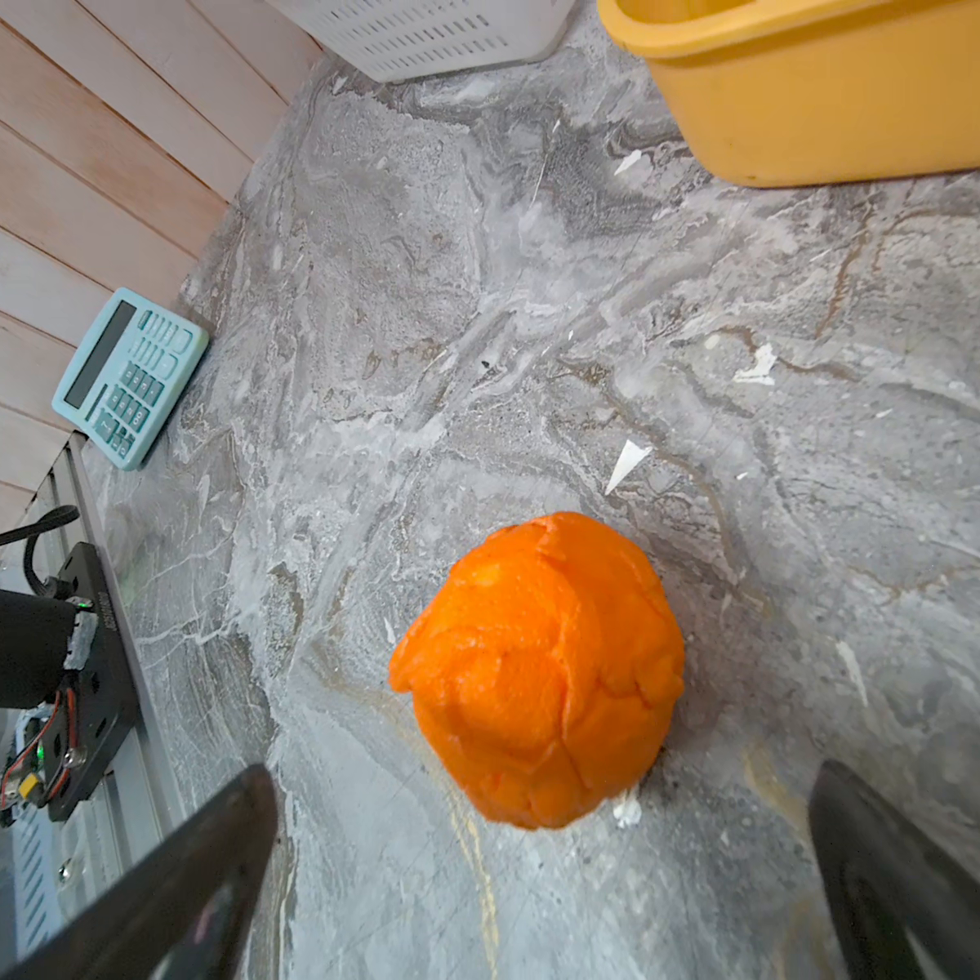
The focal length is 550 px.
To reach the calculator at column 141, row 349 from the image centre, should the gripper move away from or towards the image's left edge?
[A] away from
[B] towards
[B] towards
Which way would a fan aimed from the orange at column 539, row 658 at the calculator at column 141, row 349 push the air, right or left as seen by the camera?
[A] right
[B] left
[B] left
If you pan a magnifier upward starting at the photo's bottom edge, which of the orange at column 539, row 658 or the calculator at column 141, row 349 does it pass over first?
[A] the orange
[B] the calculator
[A] the orange
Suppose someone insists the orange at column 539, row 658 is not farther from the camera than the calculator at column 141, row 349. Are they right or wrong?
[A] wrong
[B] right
[B] right
